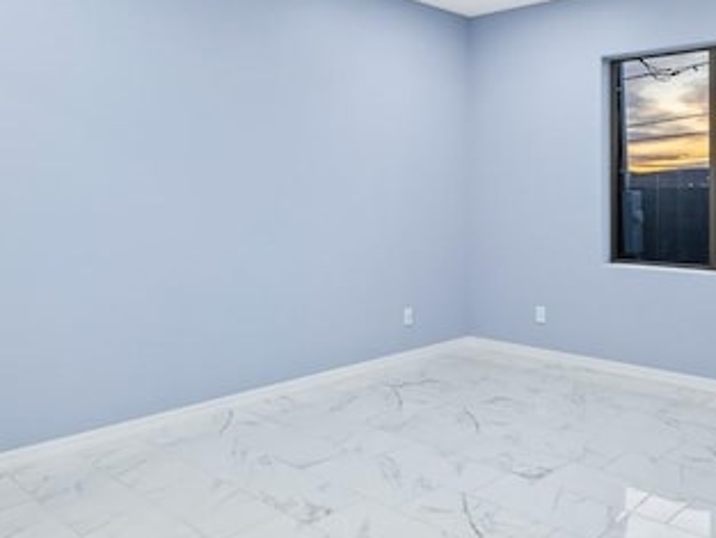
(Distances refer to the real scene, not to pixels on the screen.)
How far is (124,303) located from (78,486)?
902 millimetres

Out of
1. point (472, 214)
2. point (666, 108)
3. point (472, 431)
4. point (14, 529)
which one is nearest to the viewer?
point (14, 529)

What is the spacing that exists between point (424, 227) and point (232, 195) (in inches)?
64.8

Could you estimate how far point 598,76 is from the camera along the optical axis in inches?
181

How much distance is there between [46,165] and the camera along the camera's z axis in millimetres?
3479

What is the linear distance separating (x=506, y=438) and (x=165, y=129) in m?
2.45

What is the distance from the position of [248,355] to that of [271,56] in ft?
5.97

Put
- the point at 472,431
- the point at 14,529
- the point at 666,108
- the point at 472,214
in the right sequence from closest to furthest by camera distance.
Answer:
1. the point at 14,529
2. the point at 472,431
3. the point at 666,108
4. the point at 472,214

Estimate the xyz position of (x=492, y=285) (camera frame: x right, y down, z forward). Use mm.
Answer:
(1087, 119, 5429)

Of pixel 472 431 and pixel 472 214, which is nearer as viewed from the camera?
pixel 472 431

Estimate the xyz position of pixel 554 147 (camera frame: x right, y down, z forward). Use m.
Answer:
(1.47, -0.90, 4.92)

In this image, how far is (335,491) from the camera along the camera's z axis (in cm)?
312

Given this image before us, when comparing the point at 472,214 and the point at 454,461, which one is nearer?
the point at 454,461

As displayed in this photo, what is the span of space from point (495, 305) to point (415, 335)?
700 millimetres

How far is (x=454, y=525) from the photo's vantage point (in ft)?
9.04

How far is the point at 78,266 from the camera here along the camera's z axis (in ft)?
11.9

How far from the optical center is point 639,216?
4.79 m

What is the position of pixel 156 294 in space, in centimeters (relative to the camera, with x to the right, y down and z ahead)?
(-104, 11, 391)

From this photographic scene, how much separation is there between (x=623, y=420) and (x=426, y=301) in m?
1.87

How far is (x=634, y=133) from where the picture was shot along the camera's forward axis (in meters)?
4.73

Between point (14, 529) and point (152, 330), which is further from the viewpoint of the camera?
point (152, 330)

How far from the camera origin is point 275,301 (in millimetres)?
4428

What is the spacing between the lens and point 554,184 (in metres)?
4.94
